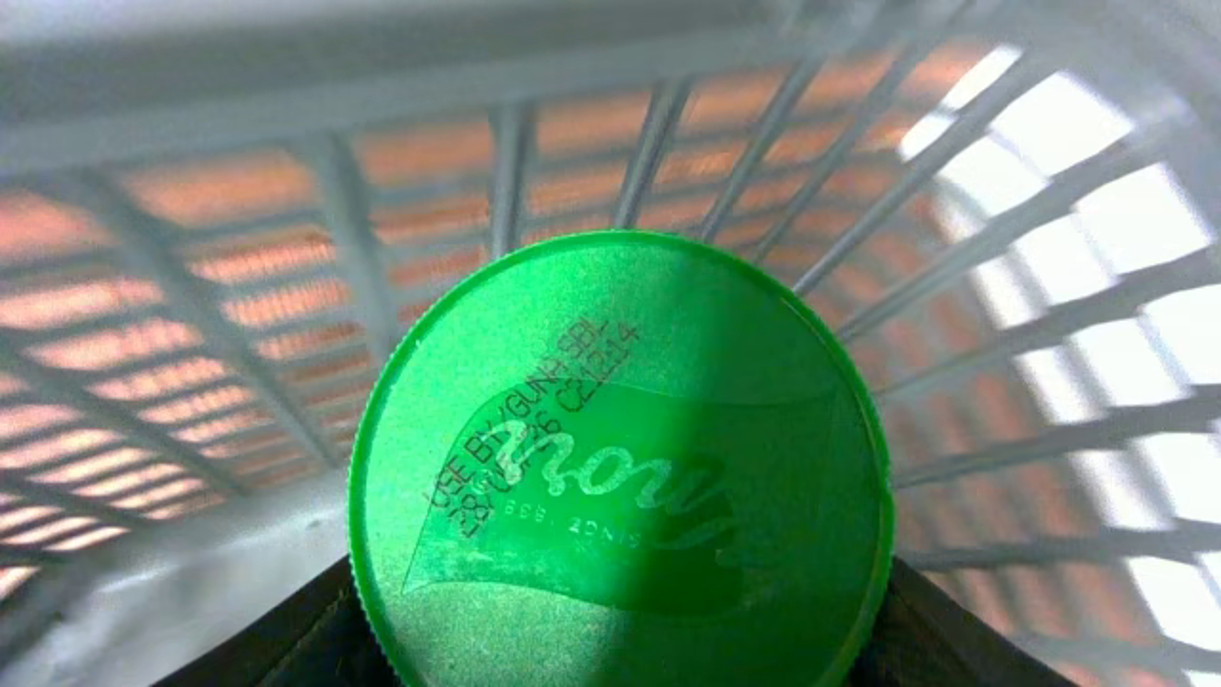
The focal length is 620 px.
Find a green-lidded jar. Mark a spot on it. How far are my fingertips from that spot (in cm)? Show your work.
Where the fingertips would meet: pixel (609, 563), depth ≈ 9.5 cm
Green-lidded jar: pixel (620, 506), depth ≈ 7.4 cm
Forward = object depth − fingertip depth = 7.4 − 9.5 = -2.1 cm
Right of the fingertips ≈ 0.2 cm
Down from the fingertips ≈ -1.4 cm
Straight-line distance = √(forward² + right² + down²) = √((-2.1)² + 0.2² + (-1.4)²) = 2.5 cm
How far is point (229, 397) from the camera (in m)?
0.181
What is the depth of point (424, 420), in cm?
7.4
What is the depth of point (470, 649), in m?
0.070
